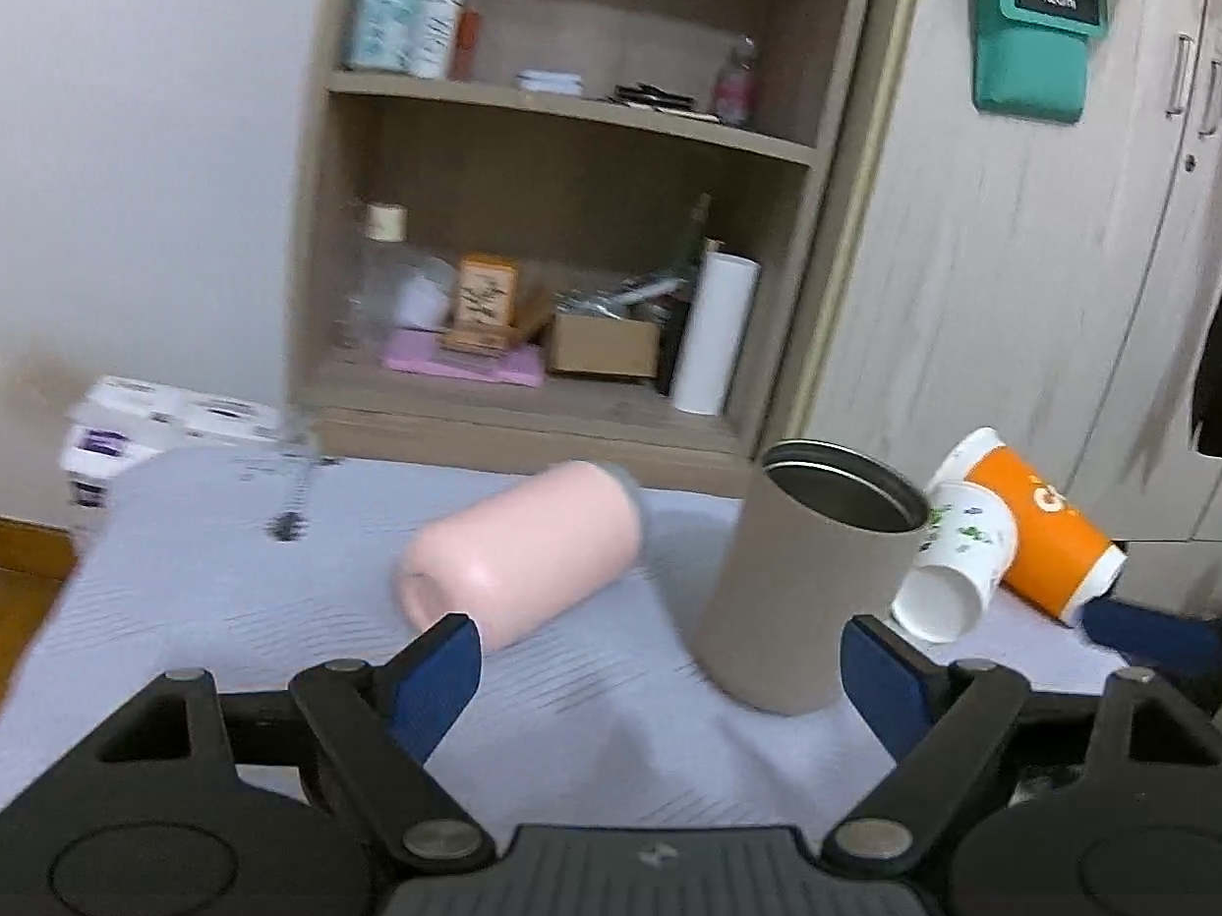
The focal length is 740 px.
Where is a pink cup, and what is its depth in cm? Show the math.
Location: (537, 546)
Opposite edges: (495, 495), (551, 618)
Size in pixels = sqrt((551 - 495)^2 + (618 - 495)^2) = 135 px
Physical size: about 5.7 cm
Distance = focal length * physical size / size in pixels = 740 * 5.7 / 135 = 31.2 cm
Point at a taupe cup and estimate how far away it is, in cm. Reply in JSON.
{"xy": [827, 538], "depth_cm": 25.9}
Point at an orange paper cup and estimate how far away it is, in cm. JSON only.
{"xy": [1067, 560], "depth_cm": 40.3}
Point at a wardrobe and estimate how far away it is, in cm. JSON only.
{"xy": [1034, 285], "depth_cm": 67.3}
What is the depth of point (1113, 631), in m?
0.210
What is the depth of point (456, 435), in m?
0.697
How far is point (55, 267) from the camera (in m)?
0.848
